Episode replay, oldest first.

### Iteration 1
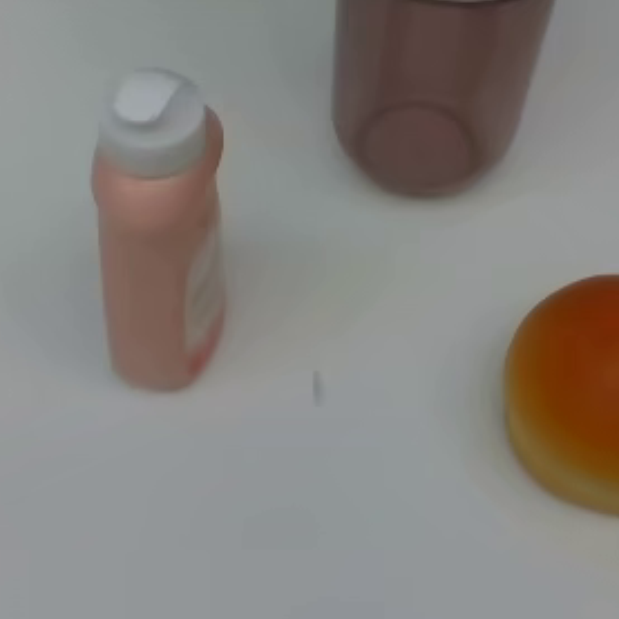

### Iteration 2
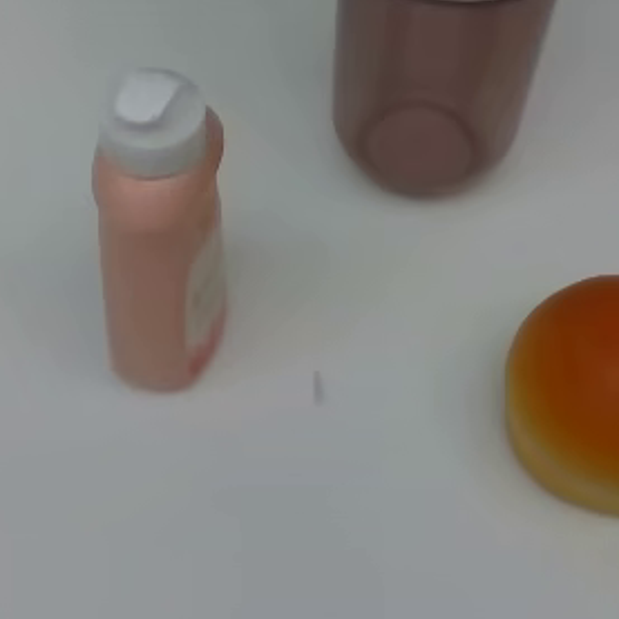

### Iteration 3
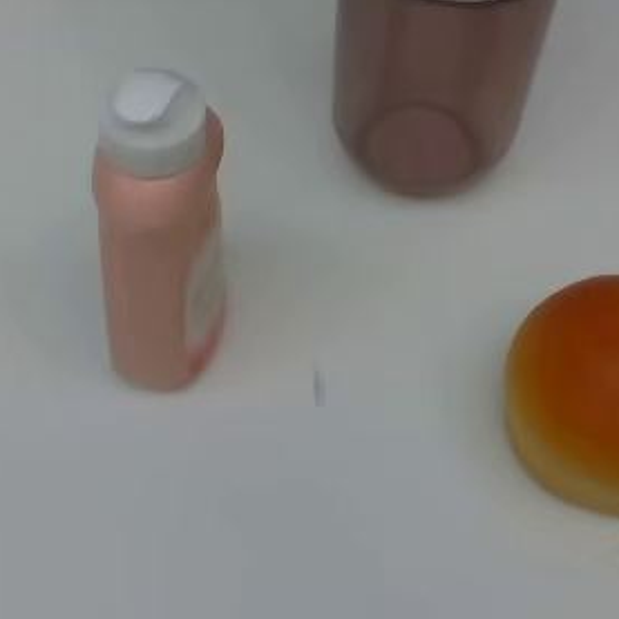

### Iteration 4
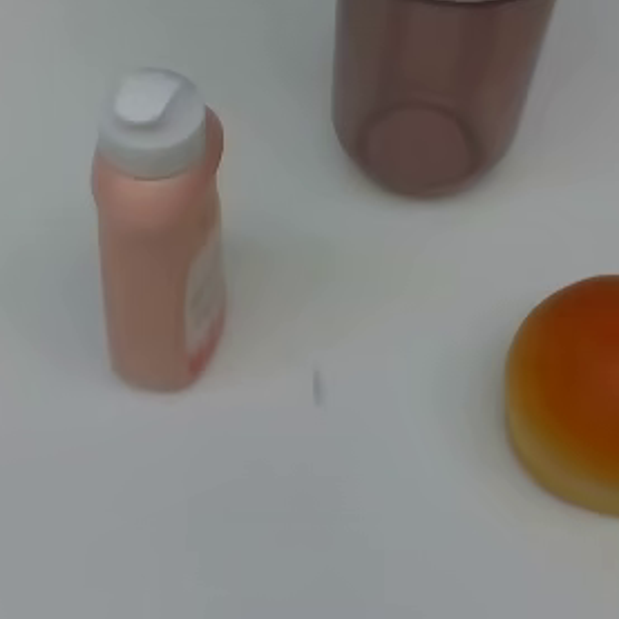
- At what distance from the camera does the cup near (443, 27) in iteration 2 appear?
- 386mm.
